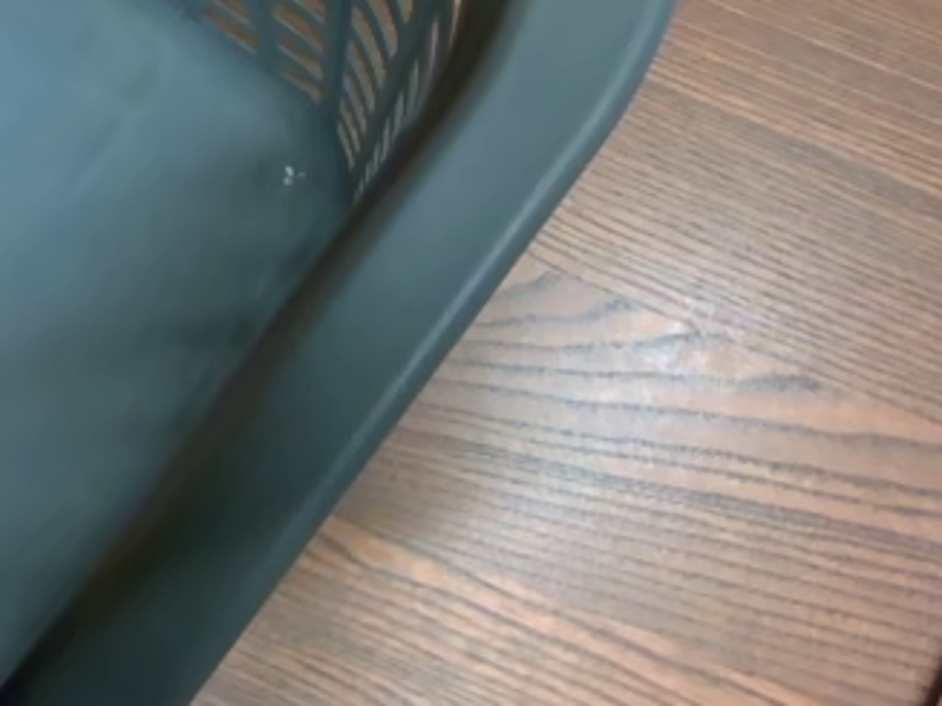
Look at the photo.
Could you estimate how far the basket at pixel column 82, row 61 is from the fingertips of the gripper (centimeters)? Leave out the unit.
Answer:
32.4
